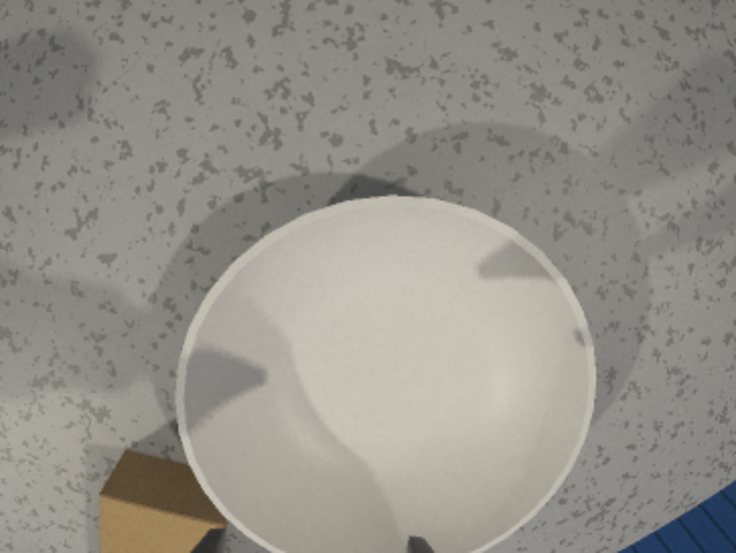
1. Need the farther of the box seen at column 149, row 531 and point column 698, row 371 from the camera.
The more distant is point column 698, row 371.
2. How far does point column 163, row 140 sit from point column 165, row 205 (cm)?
approx 2.5 cm
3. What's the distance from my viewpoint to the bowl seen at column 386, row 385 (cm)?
Roughly 21.1 cm from the viewpoint.
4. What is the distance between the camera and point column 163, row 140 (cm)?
Close to 18.6 cm.
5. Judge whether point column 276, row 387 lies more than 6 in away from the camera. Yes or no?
yes
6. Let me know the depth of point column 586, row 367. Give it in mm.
Approximately 175 mm.
